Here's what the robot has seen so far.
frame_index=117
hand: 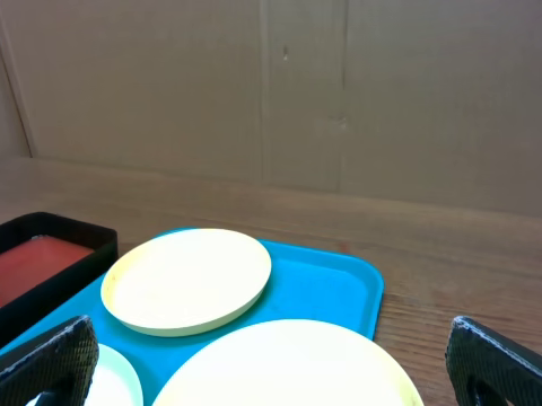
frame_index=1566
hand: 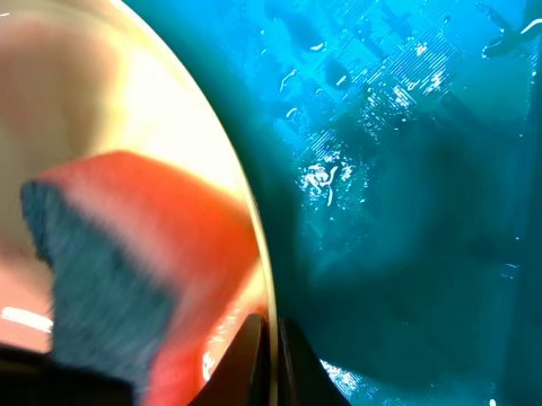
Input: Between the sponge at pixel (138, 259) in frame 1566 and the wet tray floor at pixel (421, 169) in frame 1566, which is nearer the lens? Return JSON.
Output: {"answer": "wet tray floor"}
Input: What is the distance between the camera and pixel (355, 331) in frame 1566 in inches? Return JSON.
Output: {"answer_in": 3.6}
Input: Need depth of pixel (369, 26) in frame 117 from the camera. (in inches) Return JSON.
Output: {"answer_in": 20.3}
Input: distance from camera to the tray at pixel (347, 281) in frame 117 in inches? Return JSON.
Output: {"answer_in": 15.8}
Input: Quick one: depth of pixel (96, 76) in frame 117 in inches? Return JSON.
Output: {"answer_in": 29.9}
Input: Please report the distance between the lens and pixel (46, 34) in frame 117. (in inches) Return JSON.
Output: {"answer_in": 30.4}
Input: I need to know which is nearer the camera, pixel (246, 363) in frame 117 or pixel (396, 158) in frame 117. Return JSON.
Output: {"answer": "pixel (246, 363) in frame 117"}
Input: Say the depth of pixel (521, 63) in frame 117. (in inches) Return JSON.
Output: {"answer_in": 18.1}
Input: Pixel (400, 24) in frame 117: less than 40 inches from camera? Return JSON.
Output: {"answer": true}
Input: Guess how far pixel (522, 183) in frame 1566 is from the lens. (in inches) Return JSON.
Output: {"answer_in": 3.0}
